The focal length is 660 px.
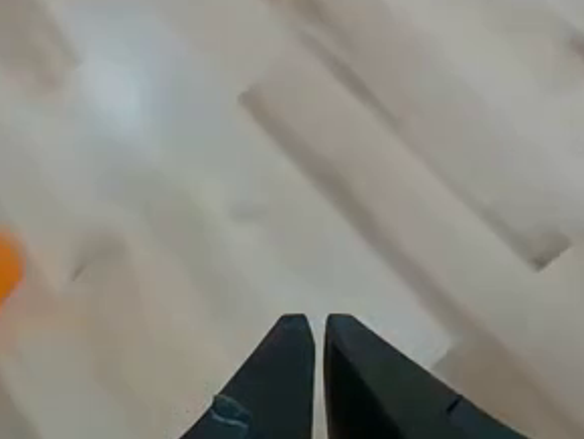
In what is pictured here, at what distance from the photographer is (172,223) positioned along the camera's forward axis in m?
0.318

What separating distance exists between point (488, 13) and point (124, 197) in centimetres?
19.4

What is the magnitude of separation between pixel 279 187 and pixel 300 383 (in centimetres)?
23.3

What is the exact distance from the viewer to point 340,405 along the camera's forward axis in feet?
0.296

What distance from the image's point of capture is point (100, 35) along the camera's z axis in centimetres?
35.5

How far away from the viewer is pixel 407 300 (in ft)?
0.932

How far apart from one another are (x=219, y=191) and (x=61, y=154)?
0.092 meters

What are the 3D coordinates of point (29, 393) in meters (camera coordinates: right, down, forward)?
(-0.129, 0.085, 0.315)

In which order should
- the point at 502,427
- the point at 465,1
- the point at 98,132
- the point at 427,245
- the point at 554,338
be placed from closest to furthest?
the point at 502,427, the point at 554,338, the point at 427,245, the point at 465,1, the point at 98,132

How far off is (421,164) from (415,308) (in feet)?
0.210

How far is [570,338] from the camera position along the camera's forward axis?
0.266 metres

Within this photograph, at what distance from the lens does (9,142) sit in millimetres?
352

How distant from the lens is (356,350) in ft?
0.295

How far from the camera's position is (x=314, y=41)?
0.324 meters

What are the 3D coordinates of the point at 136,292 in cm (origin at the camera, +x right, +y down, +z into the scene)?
(-7.5, 3.5, 31.4)

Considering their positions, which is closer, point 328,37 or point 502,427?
point 502,427

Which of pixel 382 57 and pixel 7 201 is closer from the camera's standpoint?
pixel 382 57

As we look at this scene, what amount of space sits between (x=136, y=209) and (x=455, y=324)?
0.161 m

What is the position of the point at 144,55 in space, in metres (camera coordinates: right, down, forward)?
(-0.078, -0.086, 0.345)

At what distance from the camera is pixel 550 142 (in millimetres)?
286

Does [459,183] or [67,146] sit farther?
[67,146]

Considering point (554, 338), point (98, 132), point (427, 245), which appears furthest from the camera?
point (98, 132)

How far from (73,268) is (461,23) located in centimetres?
22.0
